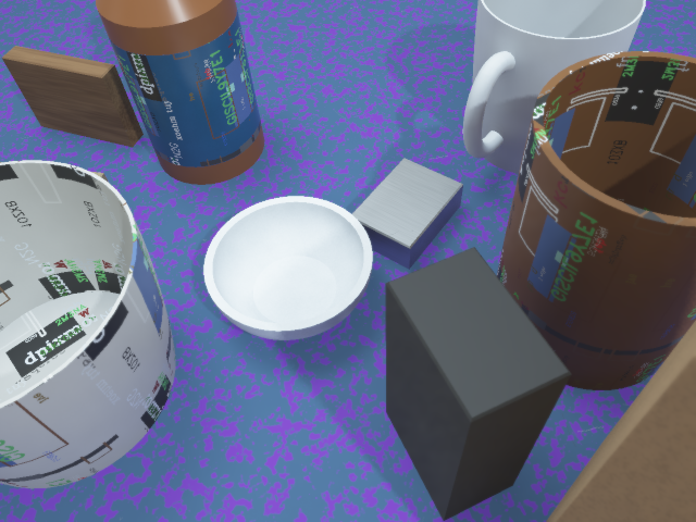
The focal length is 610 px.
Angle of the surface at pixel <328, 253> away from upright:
48 degrees
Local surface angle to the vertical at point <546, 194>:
0 degrees
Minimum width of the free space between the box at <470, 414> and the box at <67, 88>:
245 millimetres
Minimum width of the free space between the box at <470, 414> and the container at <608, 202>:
35 millimetres
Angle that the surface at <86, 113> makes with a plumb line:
0 degrees
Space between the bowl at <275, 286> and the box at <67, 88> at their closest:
122 millimetres
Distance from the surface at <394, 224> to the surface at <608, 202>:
141 millimetres
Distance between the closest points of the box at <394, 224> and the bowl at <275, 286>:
6 millimetres
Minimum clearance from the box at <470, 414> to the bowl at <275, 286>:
41 millimetres
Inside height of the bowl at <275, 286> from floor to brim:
27 millimetres
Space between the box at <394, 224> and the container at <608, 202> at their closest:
41 millimetres
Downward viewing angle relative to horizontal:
53 degrees
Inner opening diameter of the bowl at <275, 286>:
75 millimetres
